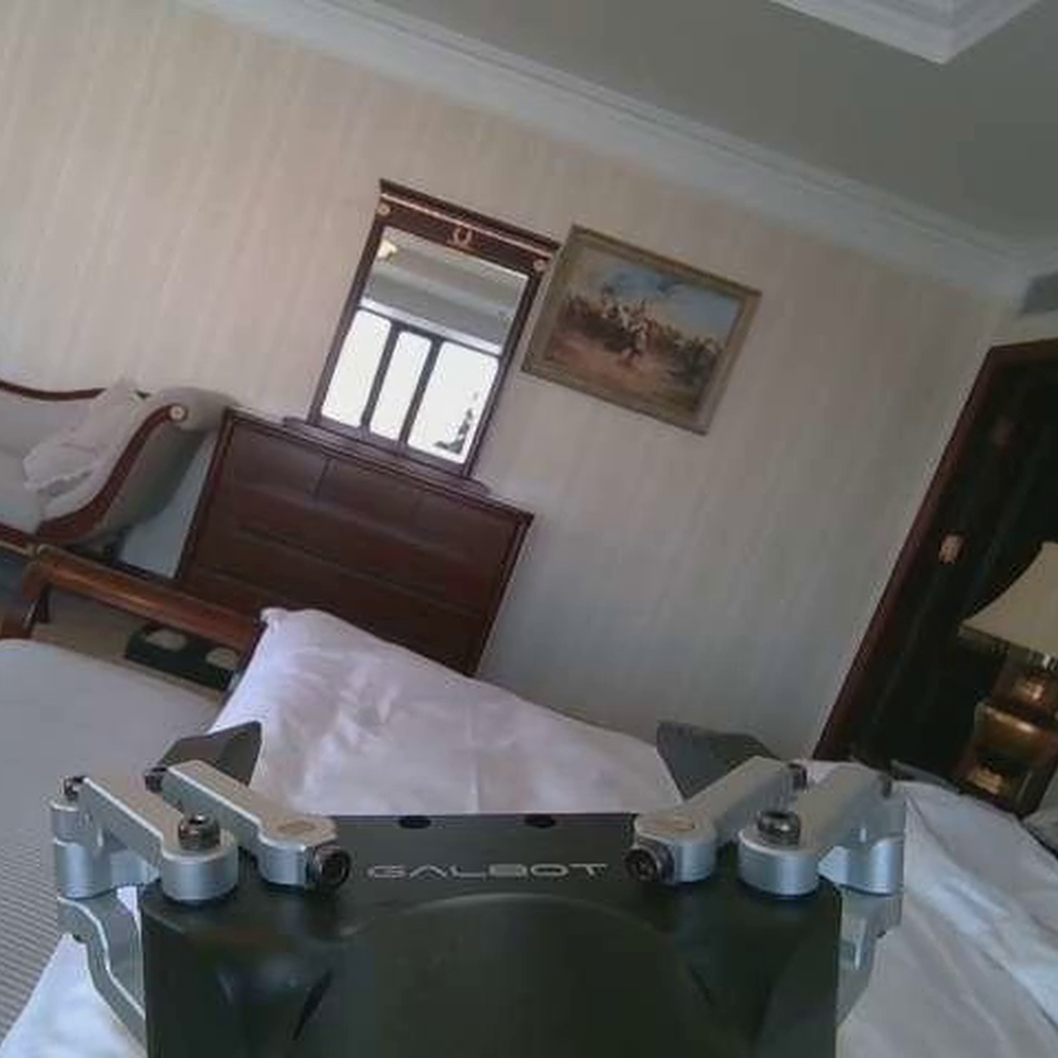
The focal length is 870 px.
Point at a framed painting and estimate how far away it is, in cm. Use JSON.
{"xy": [638, 329], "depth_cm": 349.4}
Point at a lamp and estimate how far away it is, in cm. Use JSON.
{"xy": [1054, 616], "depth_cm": 223.8}
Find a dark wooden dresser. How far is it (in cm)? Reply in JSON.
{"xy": [309, 519], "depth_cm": 313.0}
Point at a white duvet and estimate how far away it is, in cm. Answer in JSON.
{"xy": [995, 968], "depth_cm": 114.4}
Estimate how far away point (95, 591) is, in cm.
164.8
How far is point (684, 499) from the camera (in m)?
3.585
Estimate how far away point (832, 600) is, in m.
3.627
